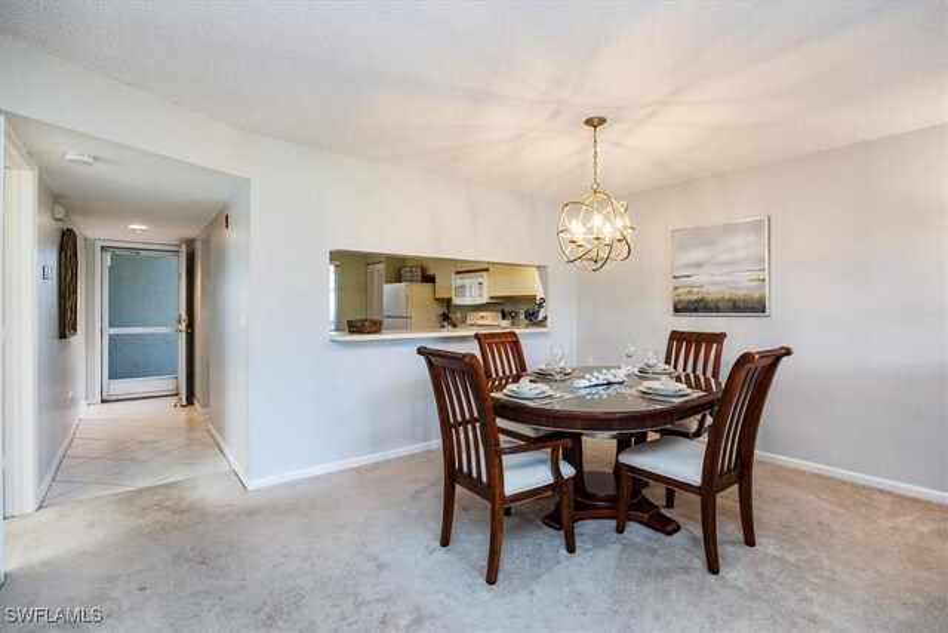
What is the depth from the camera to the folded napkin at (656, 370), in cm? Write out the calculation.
Opposite edges: (636, 369), (674, 370)
Physical size across the line of sight ≈ 24.6 cm
Apparent size = √((674 - 636)² + (370 - 369)²) = 38 px
Focal length ≈ 480 px
Distance from the camera = focal length · physical size / apparent size = 480 · 24.6 / 38 = 310.7 cm
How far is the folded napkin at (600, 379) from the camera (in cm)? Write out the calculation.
Opposite edges: (573, 381), (627, 375)
Physical size across the line of sight ≈ 29.8 cm
Apparent size = √((627 - 573)² + (381 - 375)²) = 54 px
Distance from the camera = focal length · physical size / apparent size = 480 · 29.8 / 54 = 264.9 cm
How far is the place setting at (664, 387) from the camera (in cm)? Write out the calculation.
Opposite edges: (638, 385), (700, 394)
Physical size across the line of sight ≈ 31.2 cm
Apparent size = √((700 - 638)² + (394 - 385)²) = 63 px
Distance from the camera = focal length · physical size / apparent size = 480 · 31.2 / 63 = 237.7 cm
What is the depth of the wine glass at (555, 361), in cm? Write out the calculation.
Opposite edges: (554, 346), (557, 380)
Physical size across the line of sight ≈ 21.9 cm
Apparent size = √((557 - 554)² + (380 - 346)²) = 34 px
Distance from the camera = focal length · physical size / apparent size = 480 · 21.9 / 34 = 309.2 cm
